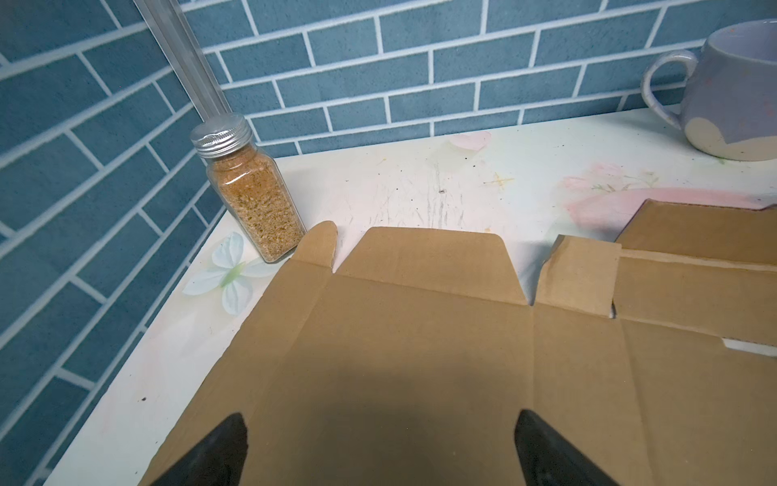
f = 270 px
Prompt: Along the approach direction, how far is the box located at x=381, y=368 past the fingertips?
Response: 77 millimeters

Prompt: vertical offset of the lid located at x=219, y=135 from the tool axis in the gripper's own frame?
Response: Up: 78 millimeters

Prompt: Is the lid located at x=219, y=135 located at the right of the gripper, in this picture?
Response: No

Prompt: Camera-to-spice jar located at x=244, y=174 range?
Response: 217 millimeters

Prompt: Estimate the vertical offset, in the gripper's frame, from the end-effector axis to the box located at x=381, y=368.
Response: Down: 56 millimeters

